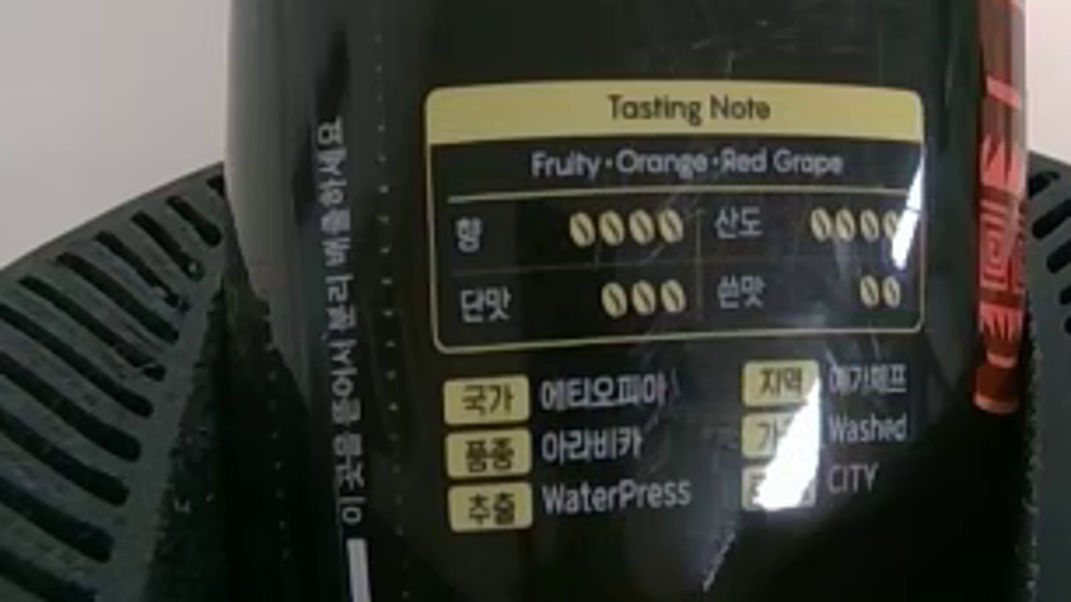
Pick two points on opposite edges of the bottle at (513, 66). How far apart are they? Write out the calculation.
Physical span ≈ 5.5 cm
Edge pixels: (232, 66), (1020, 66)
Span in pixels = 1020 − 232 = 788 px
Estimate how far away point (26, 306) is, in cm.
9.6
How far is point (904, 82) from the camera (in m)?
0.092
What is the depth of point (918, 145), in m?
0.092
